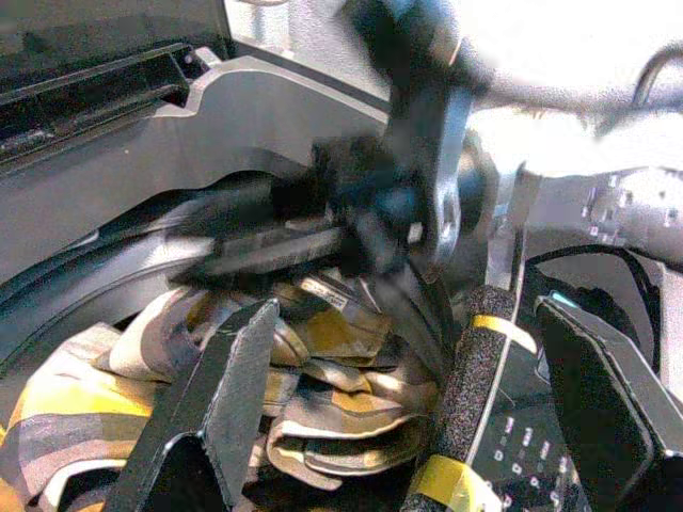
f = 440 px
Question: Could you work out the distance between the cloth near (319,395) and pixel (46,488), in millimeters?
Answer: 150 millimeters.

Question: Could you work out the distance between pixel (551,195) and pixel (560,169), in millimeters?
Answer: 15 millimeters.

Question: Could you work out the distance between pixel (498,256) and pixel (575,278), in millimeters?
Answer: 47 millimeters.

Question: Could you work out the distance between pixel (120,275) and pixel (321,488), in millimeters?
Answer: 269 millimeters.

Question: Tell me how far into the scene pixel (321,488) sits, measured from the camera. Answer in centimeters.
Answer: 23 centimeters.

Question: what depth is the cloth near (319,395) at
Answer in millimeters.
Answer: 283 millimeters.

